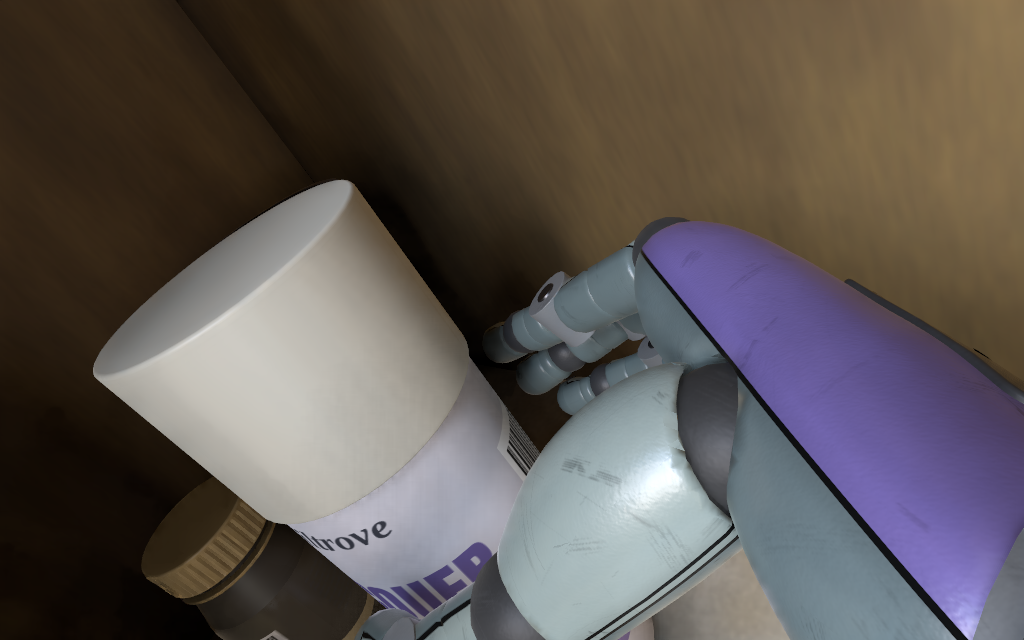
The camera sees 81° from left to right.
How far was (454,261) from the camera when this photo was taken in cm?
34.4

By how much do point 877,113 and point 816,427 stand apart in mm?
130

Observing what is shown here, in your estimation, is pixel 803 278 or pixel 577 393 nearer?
pixel 803 278

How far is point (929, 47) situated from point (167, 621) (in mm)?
418

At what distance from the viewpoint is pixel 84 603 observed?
0.306 m

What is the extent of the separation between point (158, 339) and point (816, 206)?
0.183 m

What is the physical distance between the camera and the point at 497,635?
3.72 inches

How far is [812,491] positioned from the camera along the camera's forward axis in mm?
62

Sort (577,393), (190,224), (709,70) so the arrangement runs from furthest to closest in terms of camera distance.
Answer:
(190,224), (577,393), (709,70)

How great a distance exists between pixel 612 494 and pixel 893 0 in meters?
0.135

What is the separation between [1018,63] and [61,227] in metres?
0.368

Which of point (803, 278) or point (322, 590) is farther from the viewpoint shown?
point (322, 590)

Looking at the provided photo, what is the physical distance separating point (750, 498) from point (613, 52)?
0.526ft

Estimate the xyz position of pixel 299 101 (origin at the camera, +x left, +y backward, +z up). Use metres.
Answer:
(0.113, -0.319, 0.117)

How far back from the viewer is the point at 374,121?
11.50 inches

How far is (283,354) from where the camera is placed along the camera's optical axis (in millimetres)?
117

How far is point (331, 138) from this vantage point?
327mm

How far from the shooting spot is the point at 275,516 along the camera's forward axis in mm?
141

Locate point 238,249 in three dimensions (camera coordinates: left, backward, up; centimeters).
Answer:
(6.8, -14.9, 1.8)

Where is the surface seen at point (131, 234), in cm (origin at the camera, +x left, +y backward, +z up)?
(19.8, -31.1, 4.4)

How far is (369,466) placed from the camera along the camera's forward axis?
13.3 centimetres

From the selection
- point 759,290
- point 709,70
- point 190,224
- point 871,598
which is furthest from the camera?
point 190,224

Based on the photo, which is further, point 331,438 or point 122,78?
point 122,78
